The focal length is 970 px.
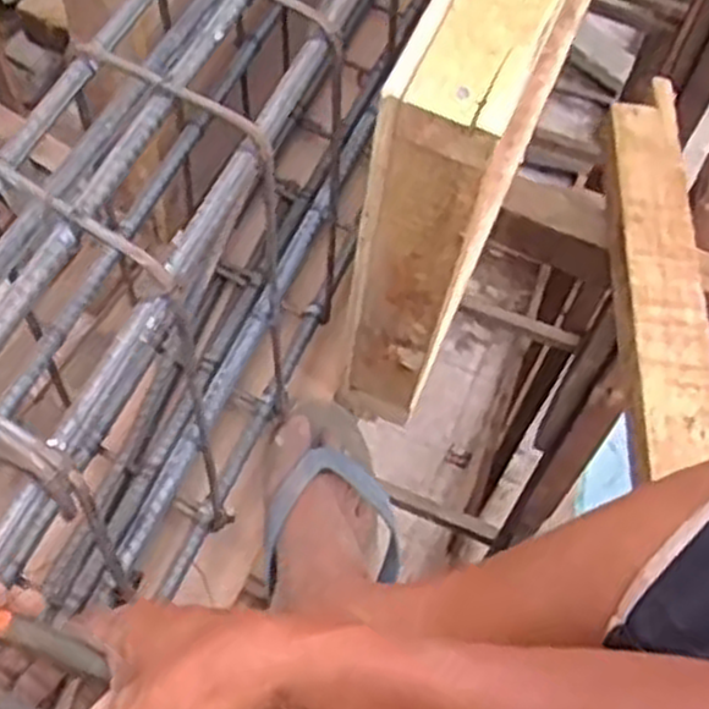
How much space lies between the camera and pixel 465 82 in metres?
0.528

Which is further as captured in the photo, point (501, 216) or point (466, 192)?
point (501, 216)

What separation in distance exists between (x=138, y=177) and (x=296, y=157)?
0.206 m

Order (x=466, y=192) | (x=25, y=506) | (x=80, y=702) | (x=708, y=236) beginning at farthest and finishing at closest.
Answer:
1. (x=708, y=236)
2. (x=466, y=192)
3. (x=80, y=702)
4. (x=25, y=506)

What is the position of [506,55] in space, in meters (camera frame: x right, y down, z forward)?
(0.085, -0.168, 0.536)

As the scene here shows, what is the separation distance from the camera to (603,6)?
8.181 feet

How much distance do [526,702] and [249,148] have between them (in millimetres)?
306

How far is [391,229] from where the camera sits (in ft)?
2.005

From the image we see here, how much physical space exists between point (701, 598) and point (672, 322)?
0.362 m

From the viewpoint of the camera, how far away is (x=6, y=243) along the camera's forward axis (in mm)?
558

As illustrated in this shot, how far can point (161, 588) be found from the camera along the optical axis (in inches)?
29.30

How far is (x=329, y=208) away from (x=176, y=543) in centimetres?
28.0

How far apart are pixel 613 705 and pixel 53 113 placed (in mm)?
407

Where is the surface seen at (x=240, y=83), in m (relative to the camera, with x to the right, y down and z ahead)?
(-0.101, -0.239, 0.840)

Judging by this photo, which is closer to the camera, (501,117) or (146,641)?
(146,641)

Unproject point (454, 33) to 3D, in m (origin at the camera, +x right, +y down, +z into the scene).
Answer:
(0.056, -0.182, 0.538)

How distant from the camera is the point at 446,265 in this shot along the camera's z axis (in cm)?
62.1

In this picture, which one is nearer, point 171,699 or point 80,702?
point 171,699

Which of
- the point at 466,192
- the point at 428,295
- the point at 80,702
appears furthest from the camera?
the point at 428,295

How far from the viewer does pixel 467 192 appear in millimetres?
561

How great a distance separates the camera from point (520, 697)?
16.43 inches

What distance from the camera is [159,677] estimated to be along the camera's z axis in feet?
1.451

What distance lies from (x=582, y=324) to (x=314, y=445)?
151.8 centimetres
